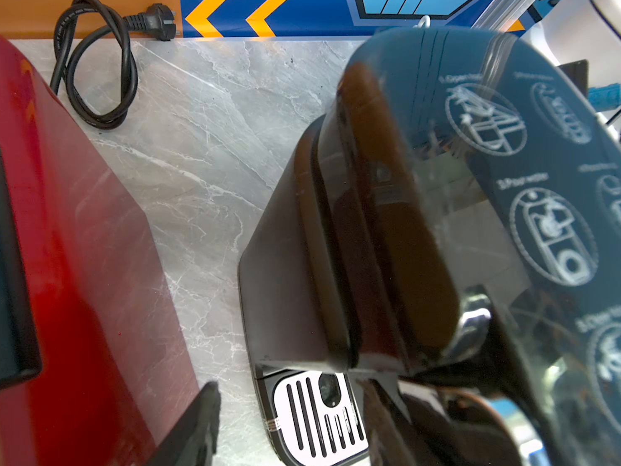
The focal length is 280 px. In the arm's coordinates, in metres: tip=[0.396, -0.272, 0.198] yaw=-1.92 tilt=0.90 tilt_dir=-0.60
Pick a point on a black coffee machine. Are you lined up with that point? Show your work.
Black coffee machine: at (554, 373)
Going straight down, the gripper lands at: (236, 373)
Offset right in the picture ≈ 0.035 m
Offset up in the picture ≈ 0.007 m
Picture right, in the arm's axes = (cos(yaw), sin(yaw)) = (cos(-1.92), sin(-1.92)) = (-0.342, -0.940)
Picture up, in the arm's axes = (-sin(yaw), cos(yaw)) = (0.940, -0.342)
Move = offset right * picture right + offset up * picture up = 0.035 * (-0.342, -0.940) + 0.007 * (0.940, -0.342) = (-0.005, -0.035) m
New position = tip + move = (0.396, -0.272) + (-0.005, -0.035) = (0.391, -0.307) m
Length of the move = sqrt((-0.005)^2 + (-0.035)^2) = 0.035 m
Lined up (within 0.02 m)? 0.035 >= 0.02, so no
